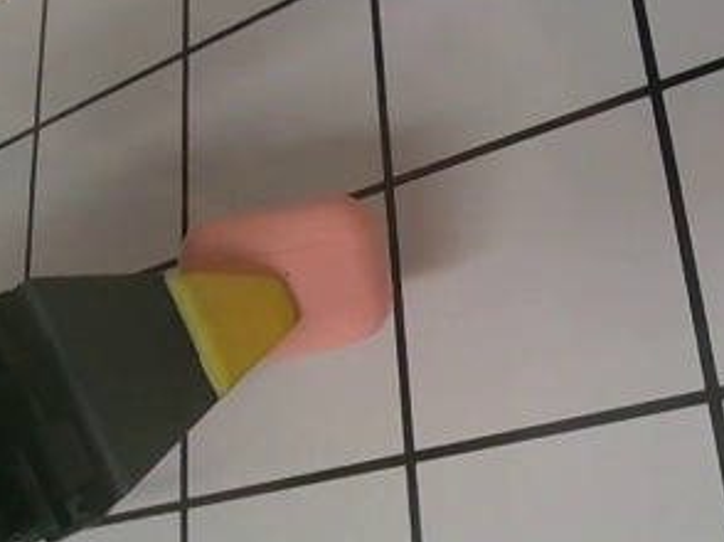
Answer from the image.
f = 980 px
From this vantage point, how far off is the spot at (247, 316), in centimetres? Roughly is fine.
That's 27 cm.
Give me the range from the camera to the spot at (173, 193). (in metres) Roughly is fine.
It's about 0.42 m away.
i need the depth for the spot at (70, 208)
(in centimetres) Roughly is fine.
Somewhere near 46 cm.
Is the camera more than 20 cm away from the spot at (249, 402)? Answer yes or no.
Yes.
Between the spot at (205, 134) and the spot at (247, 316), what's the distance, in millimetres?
Looks like 172 mm.
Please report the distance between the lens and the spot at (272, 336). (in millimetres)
273 mm.
